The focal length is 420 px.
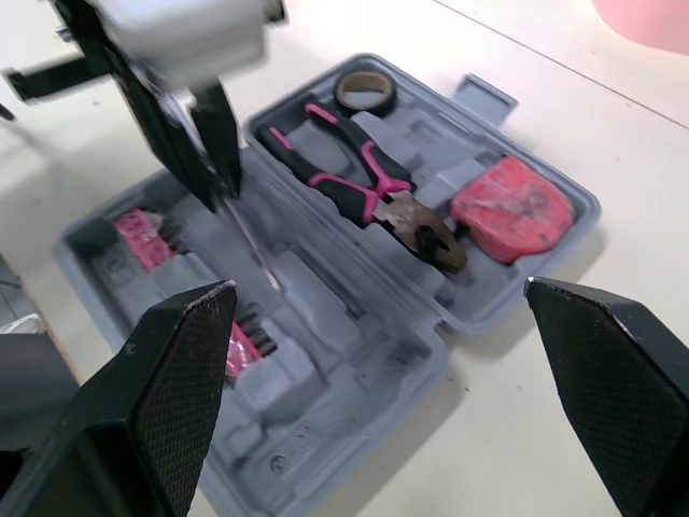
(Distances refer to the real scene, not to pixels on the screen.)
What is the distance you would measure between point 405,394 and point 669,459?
0.133 metres

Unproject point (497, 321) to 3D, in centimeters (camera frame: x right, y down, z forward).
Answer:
(7.4, 3.0, 20.4)

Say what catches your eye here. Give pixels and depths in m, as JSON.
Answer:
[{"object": "pliers", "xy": [366, 194], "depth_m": 0.242}]

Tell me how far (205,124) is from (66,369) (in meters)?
0.150

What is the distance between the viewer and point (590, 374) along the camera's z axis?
76mm

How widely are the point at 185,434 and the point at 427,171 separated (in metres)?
0.229

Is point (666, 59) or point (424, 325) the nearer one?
point (424, 325)

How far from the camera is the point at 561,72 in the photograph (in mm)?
322

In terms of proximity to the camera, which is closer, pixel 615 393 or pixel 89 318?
pixel 615 393

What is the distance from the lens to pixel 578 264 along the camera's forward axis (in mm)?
236

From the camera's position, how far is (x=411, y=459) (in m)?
0.186

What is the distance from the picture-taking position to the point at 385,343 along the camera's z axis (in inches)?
8.13

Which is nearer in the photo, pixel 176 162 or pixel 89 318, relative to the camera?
pixel 176 162

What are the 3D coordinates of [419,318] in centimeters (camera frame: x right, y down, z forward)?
(3.6, 2.8, 20.3)

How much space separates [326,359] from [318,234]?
66 mm

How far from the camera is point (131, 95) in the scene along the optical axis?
16.9cm

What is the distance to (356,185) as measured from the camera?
24.6cm

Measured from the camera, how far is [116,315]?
21.8 cm
